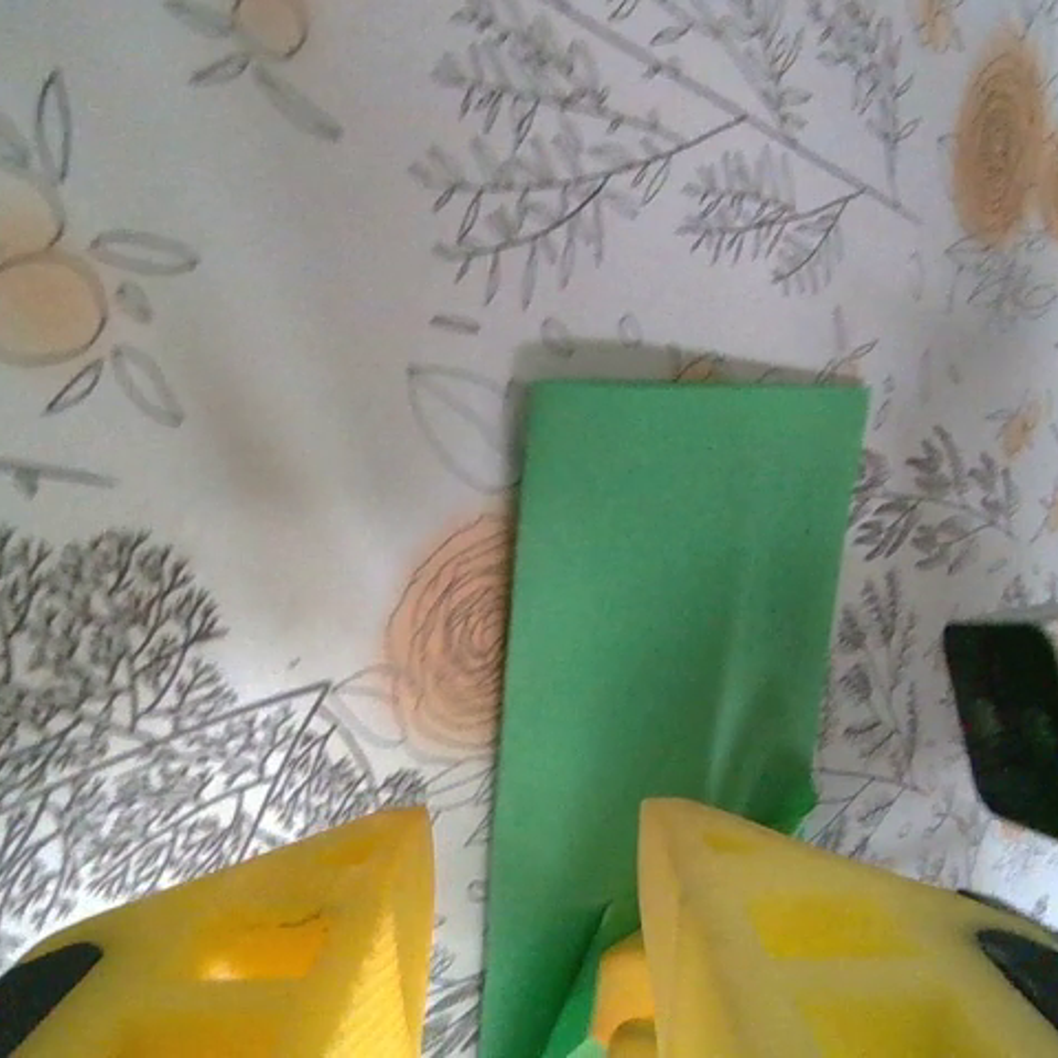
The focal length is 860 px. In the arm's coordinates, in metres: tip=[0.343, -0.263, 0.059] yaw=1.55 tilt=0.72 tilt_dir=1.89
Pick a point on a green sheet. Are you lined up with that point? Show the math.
Green sheet: at (679, 574)
Where the gripper would land if it went straight down: (353, 719)
Offset right in the picture ≈ 0.066 m
Offset up in the picture ≈ 0.010 m
Picture right, in the arm's axes = (cos(yaw), sin(yaw)) = (cos(1.55), sin(1.55)) = (0.021, 1.000)
Picture up, in the arm's axes = (-sin(yaw), cos(yaw)) = (-1.000, 0.021)
Move = offset right * picture right + offset up * picture up = 0.066 * (0.021, 1.000) + 0.010 * (-1.000, 0.021) = (-0.009, 0.066) m
Goal = tip + move = (0.343, -0.263) + (-0.009, 0.066) = (0.334, -0.197) m
Length of the move = sqrt((-0.009)^2 + 0.066^2) = 0.067 m
Lined up (within 0.02 m)? 0.067 >= 0.02, so no
